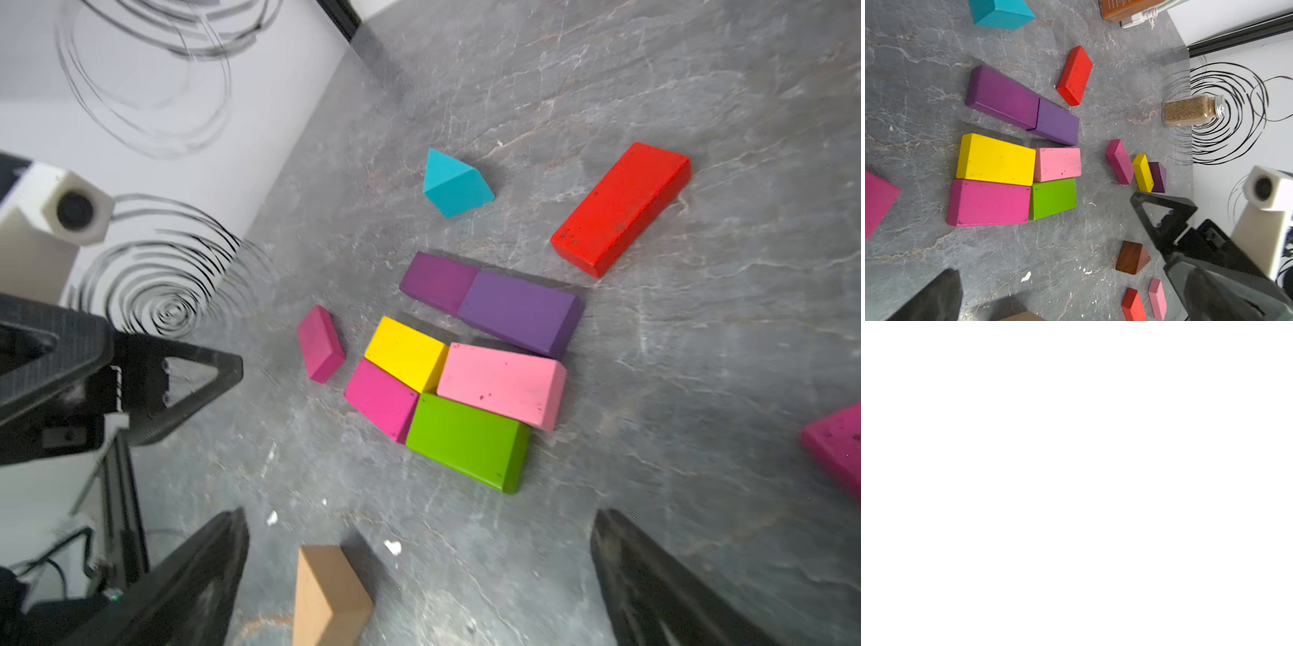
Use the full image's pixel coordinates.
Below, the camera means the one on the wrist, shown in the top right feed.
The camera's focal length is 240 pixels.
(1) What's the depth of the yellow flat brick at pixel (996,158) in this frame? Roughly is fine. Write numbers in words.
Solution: eighteen centimetres
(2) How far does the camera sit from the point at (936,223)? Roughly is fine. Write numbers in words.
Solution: sixteen centimetres
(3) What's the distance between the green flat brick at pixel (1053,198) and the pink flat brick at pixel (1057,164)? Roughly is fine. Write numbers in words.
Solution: three centimetres
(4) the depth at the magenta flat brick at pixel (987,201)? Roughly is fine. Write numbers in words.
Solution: seventeen centimetres
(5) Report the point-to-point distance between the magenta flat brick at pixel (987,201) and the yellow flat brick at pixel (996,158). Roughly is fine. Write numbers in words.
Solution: three centimetres
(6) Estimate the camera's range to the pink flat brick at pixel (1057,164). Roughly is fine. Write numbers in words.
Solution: twenty-three centimetres
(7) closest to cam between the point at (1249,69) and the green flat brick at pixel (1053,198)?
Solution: the green flat brick at pixel (1053,198)
